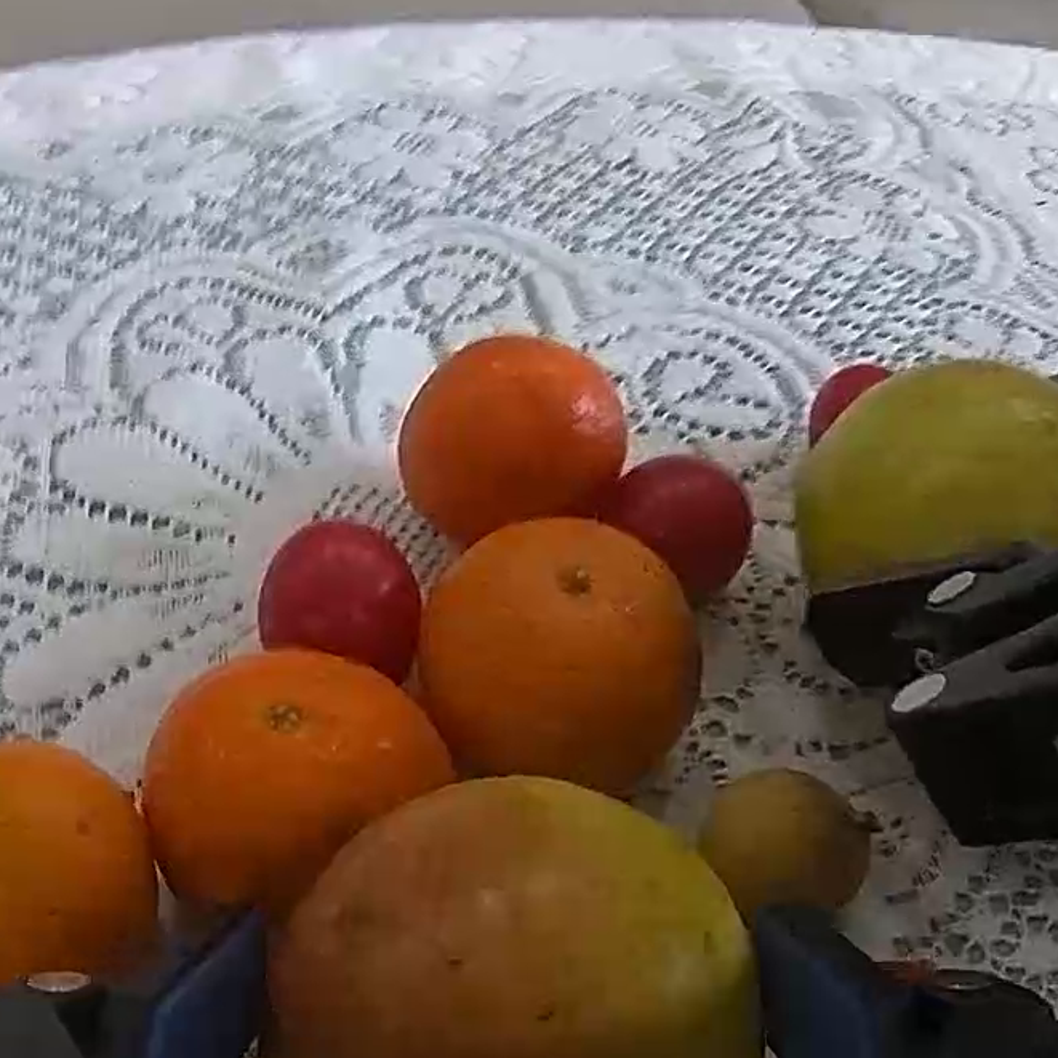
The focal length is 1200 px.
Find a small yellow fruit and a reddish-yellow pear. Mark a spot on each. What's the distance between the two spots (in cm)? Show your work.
Small yellow fruit: at (783, 844), depth ≈ 17.7 cm
Reddish-yellow pear: at (504, 1013), depth ≈ 11.1 cm
Offset across the image ≈ 4.3 cm
Depth offset = 17.7 − 11.1 = 6.6 cm
Distance = √(offset across the image² + depth offset²) = √(4.3² + 6.6²) = 7.9 cm
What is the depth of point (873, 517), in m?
0.182
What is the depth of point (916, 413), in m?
0.183
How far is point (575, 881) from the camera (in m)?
0.118
